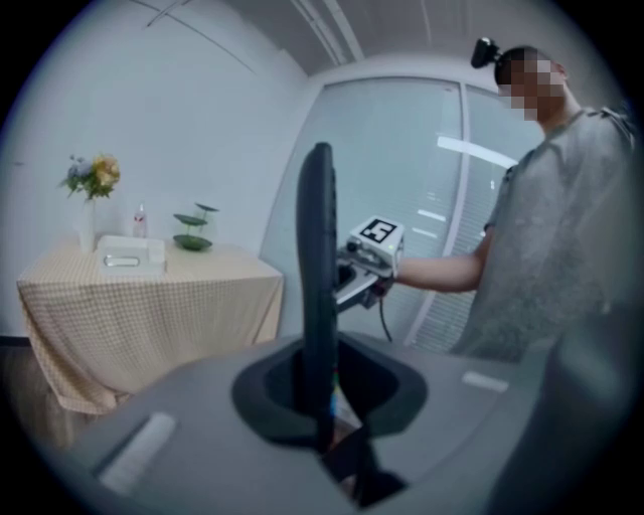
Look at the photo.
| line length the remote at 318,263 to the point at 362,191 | 79.2 cm. |
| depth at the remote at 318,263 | 7.2 cm. |
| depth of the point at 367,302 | 26.7 cm. |
